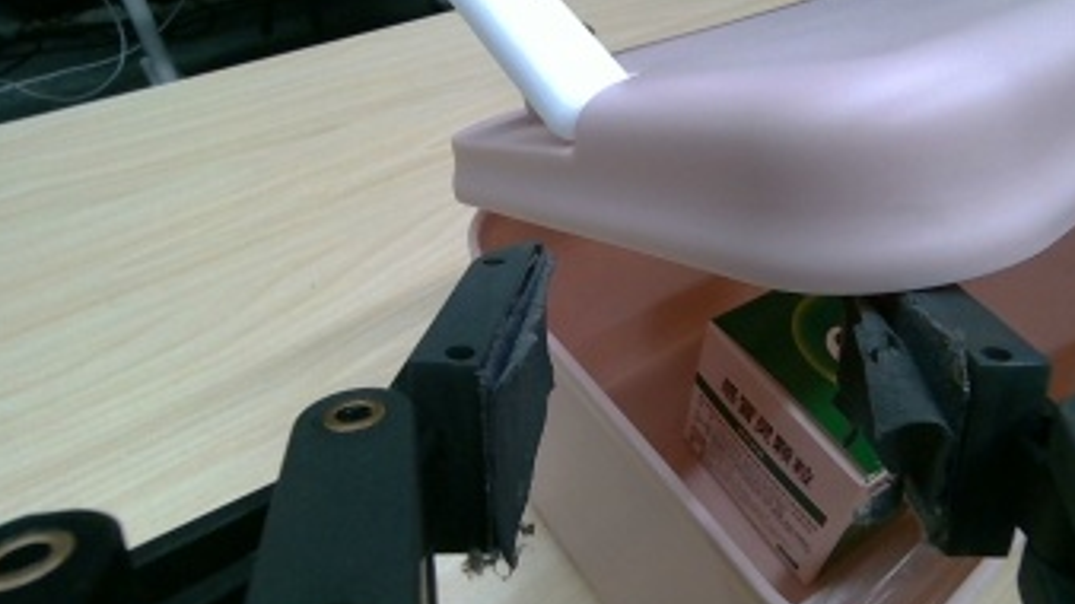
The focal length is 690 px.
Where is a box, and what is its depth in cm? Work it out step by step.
Position in the image: (790, 462)
Opposite edges: (744, 307), (823, 566)
Size in pixels = √((823 − 744)² + (566 − 307)²) = 271 px
Physical size ≈ 9.2 cm
Distance = focal length × physical size / size in pixels = 690 × 9.2 / 271 = 23.4 cm
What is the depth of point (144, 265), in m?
0.347
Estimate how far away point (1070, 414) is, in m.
0.067
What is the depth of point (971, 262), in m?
0.084
